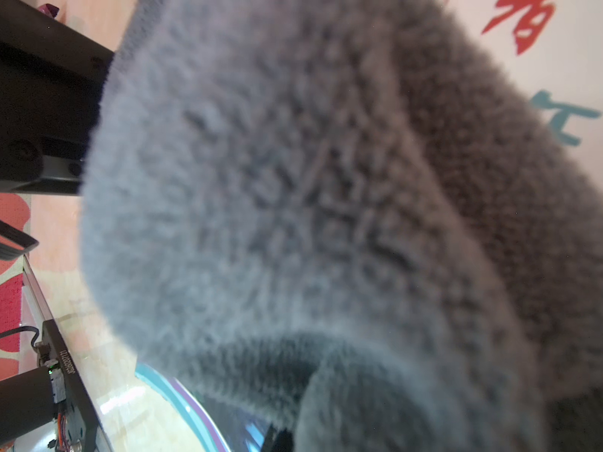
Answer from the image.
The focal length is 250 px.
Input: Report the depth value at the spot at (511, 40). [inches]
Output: 2.7
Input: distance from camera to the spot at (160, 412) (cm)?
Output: 20.4
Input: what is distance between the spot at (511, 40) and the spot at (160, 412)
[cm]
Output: 28.3
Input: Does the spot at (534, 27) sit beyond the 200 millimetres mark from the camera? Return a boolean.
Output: False
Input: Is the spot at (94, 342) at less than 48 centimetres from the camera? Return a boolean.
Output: True
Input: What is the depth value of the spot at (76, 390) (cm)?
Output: 31.5
